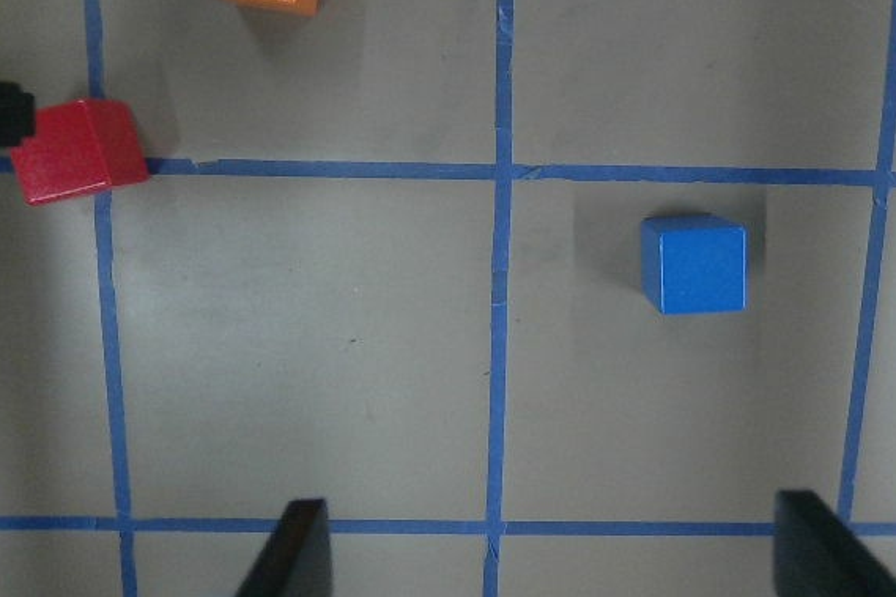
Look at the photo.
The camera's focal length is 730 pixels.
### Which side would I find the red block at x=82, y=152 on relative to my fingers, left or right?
left

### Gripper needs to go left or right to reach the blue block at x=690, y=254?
right

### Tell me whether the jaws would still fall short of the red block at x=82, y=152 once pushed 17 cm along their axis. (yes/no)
yes

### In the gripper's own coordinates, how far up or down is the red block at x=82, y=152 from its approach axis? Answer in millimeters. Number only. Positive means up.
83

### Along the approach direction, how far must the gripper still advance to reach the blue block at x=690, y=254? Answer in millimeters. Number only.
254

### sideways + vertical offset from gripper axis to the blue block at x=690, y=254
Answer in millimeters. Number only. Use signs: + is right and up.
(97, 26)

